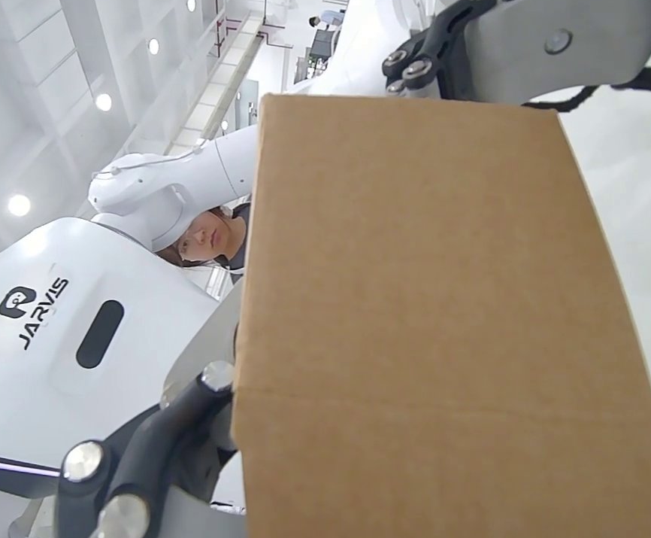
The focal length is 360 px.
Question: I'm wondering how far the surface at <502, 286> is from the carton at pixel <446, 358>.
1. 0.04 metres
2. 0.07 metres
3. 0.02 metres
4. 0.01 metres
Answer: 3.

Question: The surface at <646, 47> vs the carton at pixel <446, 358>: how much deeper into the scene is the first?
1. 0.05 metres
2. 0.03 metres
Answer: 1.

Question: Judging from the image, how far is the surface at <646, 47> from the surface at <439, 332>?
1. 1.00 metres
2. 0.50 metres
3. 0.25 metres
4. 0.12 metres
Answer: 4.

